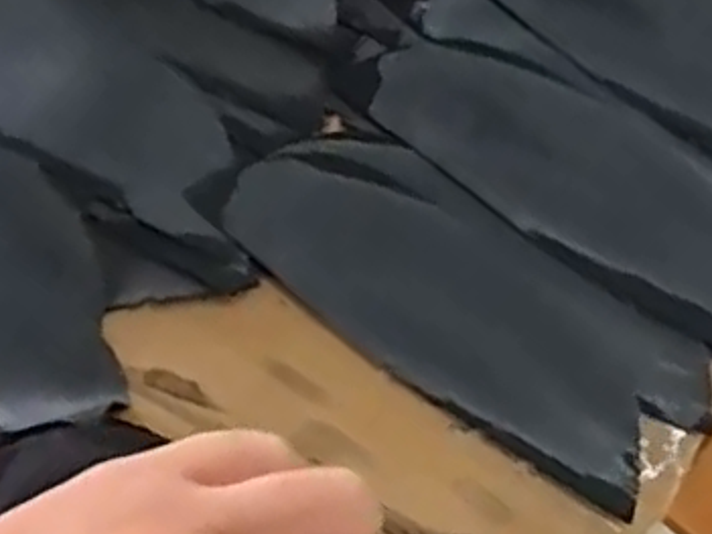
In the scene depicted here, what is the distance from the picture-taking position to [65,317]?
311 millimetres

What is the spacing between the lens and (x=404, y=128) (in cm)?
33.8

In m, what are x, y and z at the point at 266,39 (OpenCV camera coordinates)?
(-0.027, -0.067, 0.346)

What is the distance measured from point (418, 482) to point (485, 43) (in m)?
0.135

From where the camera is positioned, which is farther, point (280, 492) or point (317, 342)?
point (317, 342)

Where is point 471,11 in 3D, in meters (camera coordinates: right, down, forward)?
(0.035, -0.076, 0.353)

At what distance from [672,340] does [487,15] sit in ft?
0.373

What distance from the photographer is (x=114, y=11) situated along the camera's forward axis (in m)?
0.345

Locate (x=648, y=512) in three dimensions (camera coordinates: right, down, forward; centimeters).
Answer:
(7.9, 6.7, 30.3)

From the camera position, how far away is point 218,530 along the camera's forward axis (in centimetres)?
20.4

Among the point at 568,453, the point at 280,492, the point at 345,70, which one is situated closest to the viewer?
the point at 280,492

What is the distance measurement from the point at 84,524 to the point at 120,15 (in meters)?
0.186

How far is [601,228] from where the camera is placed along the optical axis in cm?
32.2

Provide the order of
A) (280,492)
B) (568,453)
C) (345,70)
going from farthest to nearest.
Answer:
(345,70)
(568,453)
(280,492)

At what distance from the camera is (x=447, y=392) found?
0.312 m

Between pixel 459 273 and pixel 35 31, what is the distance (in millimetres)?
145

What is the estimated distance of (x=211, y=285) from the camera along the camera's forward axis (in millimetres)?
317

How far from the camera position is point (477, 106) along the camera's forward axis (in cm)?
33.9

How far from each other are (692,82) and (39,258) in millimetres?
198

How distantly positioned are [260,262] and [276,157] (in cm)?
3.3

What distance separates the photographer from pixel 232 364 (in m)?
0.314

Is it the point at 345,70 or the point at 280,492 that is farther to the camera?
the point at 345,70
